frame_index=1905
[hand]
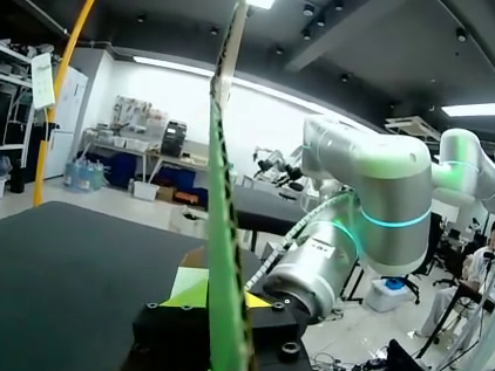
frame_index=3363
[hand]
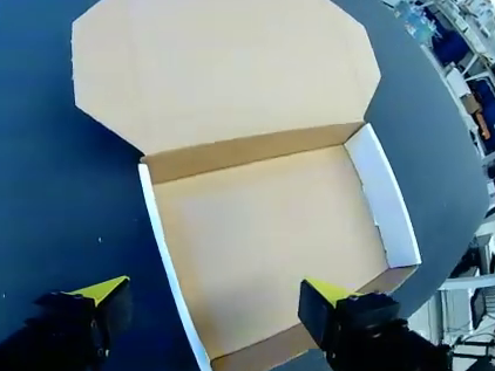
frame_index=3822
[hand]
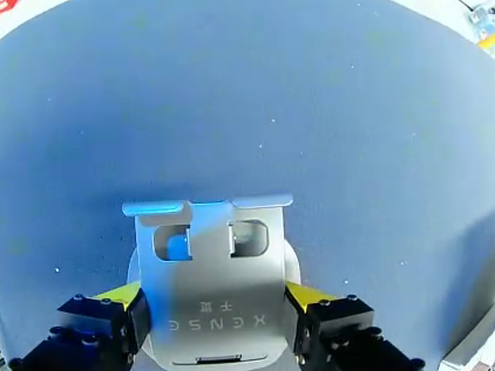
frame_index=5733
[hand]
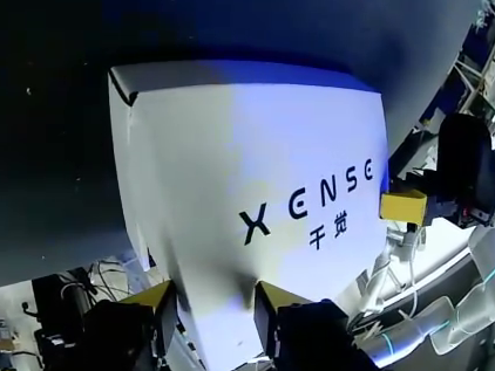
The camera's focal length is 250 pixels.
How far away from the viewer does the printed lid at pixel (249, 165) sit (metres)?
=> 0.11 m
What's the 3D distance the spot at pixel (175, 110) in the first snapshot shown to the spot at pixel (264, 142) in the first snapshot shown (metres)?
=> 1.89 m
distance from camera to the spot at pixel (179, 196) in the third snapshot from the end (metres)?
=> 0.17 m
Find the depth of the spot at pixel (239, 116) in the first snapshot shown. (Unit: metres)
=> 4.84 m
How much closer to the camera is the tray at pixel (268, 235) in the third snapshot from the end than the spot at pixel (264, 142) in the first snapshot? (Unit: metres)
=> 4.78 m
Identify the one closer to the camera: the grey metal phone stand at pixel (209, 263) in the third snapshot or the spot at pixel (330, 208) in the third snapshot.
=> the grey metal phone stand at pixel (209, 263) in the third snapshot
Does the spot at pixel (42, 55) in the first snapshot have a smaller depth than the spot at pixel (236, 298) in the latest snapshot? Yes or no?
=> no
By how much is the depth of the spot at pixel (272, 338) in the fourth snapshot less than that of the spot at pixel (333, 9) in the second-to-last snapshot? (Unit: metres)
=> 0.10 m
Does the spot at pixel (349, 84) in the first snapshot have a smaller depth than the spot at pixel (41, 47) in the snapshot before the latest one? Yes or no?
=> no
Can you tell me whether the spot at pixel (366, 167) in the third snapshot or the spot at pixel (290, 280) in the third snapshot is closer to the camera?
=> the spot at pixel (290, 280) in the third snapshot
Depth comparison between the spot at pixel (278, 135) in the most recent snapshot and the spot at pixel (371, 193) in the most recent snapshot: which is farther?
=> the spot at pixel (371, 193) in the most recent snapshot
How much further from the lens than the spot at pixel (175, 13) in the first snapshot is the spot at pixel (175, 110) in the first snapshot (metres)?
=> 1.09 m
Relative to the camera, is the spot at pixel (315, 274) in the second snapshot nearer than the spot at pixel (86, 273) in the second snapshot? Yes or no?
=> no
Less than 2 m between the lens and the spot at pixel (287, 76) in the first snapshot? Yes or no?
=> no
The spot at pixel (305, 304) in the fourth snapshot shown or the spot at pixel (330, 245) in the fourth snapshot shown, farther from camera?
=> the spot at pixel (330, 245) in the fourth snapshot shown
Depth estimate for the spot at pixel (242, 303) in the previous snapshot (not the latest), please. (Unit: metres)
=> 0.09 m
